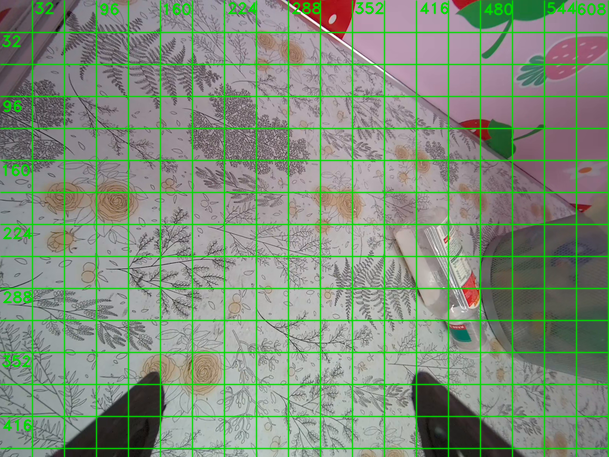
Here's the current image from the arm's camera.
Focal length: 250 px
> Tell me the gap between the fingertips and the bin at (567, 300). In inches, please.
17.1 inches
